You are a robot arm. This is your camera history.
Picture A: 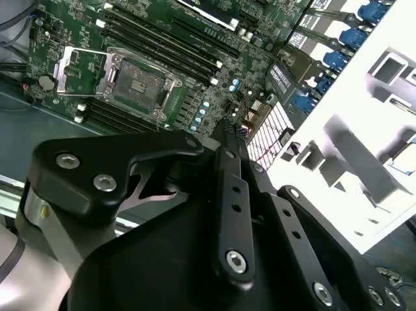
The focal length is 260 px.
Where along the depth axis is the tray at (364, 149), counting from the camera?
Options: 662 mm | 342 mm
342 mm
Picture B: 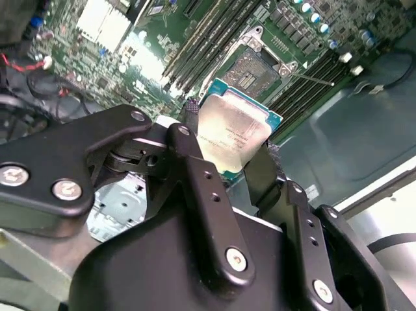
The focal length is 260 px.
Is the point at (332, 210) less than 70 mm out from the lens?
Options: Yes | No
No
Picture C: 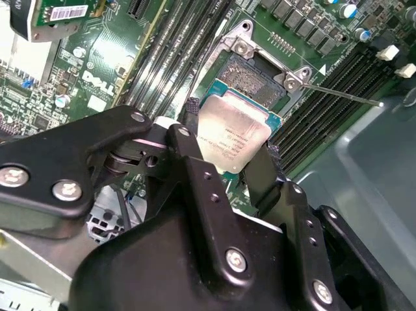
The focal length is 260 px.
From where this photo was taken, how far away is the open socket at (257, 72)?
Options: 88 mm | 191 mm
191 mm
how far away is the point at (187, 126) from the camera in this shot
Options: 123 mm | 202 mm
123 mm
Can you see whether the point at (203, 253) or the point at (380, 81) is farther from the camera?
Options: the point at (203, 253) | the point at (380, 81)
the point at (380, 81)
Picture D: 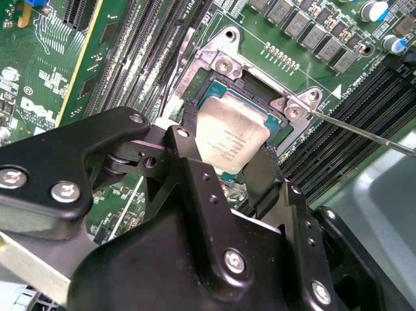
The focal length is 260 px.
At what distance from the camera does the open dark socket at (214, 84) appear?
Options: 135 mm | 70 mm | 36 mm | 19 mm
135 mm
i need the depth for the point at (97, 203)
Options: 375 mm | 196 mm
196 mm
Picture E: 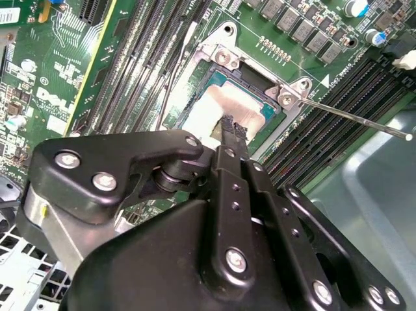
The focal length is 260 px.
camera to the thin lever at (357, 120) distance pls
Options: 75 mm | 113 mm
113 mm
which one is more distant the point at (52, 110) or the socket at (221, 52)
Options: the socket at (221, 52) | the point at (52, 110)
the point at (52, 110)
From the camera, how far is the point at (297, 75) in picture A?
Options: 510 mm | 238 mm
238 mm
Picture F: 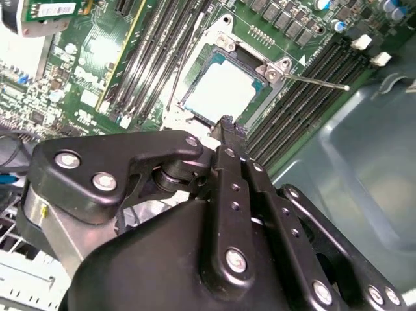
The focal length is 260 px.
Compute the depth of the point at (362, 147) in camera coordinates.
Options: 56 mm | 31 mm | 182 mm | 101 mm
182 mm
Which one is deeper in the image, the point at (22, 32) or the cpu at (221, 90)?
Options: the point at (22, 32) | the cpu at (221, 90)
the cpu at (221, 90)
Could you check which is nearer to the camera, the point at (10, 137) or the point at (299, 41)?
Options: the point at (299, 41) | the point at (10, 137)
the point at (299, 41)
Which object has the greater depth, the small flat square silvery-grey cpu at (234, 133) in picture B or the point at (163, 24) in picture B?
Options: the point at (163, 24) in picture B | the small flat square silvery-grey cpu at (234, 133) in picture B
the point at (163, 24) in picture B
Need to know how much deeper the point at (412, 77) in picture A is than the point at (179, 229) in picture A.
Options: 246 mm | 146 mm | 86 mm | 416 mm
246 mm
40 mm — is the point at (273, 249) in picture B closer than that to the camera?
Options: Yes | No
No
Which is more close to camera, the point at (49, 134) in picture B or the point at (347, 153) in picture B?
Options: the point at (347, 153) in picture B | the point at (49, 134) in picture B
the point at (49, 134) in picture B
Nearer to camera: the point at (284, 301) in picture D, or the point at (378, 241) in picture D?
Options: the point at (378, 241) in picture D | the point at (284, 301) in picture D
the point at (284, 301) in picture D
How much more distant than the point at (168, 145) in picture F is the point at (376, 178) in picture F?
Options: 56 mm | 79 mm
56 mm
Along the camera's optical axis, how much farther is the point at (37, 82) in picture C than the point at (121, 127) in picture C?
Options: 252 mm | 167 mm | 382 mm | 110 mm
110 mm
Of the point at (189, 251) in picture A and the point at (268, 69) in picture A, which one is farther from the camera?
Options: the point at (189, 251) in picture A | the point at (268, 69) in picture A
the point at (268, 69) in picture A
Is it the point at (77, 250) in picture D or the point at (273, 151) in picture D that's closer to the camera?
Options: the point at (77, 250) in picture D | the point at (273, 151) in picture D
the point at (77, 250) in picture D
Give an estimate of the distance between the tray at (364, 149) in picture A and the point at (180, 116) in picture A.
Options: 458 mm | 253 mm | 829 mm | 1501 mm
253 mm
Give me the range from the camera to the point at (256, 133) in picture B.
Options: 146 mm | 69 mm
146 mm
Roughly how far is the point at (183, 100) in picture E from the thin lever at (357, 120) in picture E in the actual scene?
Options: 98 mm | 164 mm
98 mm
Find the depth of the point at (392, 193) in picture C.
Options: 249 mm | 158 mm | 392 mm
158 mm
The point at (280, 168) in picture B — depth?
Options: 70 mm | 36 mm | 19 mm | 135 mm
135 mm
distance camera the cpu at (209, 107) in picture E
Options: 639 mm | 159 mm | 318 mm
159 mm
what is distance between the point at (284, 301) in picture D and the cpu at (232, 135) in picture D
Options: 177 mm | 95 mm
95 mm
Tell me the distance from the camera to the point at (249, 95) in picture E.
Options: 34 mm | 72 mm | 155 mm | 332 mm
155 mm
